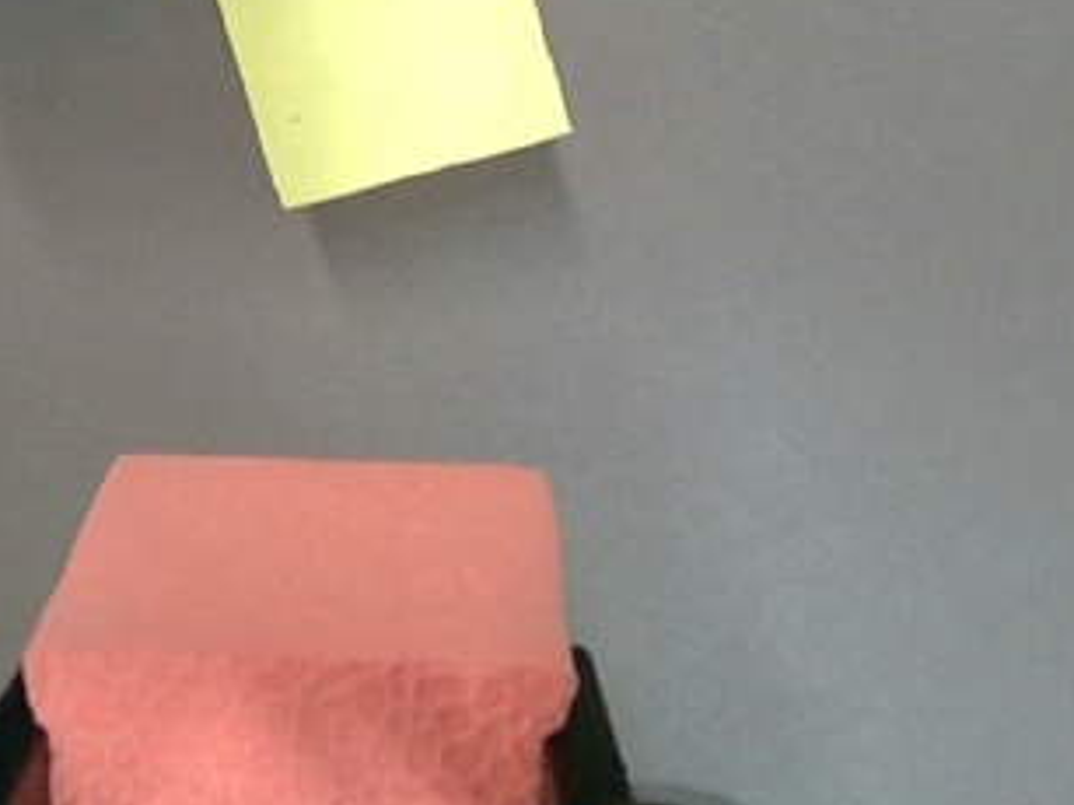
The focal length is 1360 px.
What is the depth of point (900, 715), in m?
0.371
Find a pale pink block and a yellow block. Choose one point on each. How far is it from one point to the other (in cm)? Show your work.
Pale pink block: pixel (302, 677), depth: about 13.1 cm
Yellow block: pixel (379, 12), depth: about 27.8 cm
Difference across the image: about 9.0 cm
Depth difference = 27.8 - 13.1 = 14.7 cm
Straight-line distance = sqrt(difference across the image^2 + depth difference^2) = sqrt(9.0^2 + 14.7^2) = 17.2 cm
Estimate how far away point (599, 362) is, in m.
0.354
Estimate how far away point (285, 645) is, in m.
0.133
